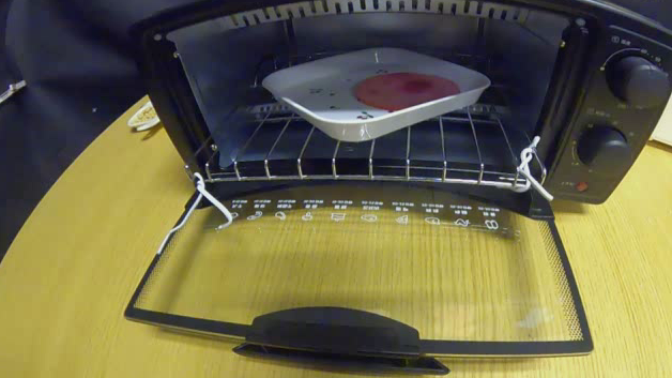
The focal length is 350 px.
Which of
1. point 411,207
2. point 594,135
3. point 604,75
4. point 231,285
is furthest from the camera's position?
point 411,207

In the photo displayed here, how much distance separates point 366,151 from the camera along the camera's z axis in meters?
0.24

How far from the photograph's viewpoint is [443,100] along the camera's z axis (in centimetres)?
22.8

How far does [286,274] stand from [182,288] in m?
0.08

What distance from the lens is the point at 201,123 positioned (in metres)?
0.24

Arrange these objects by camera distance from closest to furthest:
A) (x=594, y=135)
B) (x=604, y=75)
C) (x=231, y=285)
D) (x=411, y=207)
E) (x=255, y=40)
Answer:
(x=604, y=75) < (x=594, y=135) < (x=231, y=285) < (x=411, y=207) < (x=255, y=40)

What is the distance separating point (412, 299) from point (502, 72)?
25.6 centimetres

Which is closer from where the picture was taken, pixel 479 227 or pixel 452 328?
pixel 452 328

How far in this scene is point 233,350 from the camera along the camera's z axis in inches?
7.28

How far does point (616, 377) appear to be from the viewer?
0.422 ft

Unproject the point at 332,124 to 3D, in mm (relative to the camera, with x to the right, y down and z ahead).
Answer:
(-3, -45, 212)

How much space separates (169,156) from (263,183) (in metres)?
0.21

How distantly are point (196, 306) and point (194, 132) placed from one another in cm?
13.9

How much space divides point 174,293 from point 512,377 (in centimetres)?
23.3

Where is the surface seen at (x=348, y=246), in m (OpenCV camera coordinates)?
(0.008, 0.046, 0.240)

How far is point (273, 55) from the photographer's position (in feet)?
1.15

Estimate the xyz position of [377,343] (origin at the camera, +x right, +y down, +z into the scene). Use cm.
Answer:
(1.7, 7.7, 13.9)

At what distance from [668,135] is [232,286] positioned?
532 mm

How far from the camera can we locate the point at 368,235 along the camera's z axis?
0.807ft

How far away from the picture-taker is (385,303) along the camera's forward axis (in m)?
0.20

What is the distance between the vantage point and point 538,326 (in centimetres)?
17.0

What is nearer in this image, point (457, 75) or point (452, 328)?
point (452, 328)

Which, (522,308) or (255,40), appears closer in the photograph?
(522,308)
